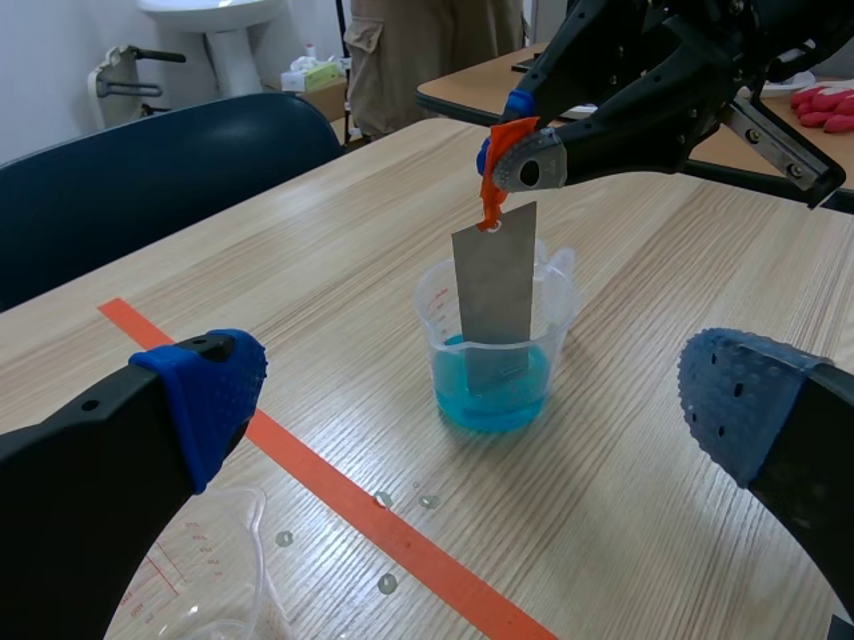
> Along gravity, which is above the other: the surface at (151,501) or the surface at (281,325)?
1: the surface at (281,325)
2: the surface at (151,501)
2
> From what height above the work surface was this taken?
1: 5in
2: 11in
2
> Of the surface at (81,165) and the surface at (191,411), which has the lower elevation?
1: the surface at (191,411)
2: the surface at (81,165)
2
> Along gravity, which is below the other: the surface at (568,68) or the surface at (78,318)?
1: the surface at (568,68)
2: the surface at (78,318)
2
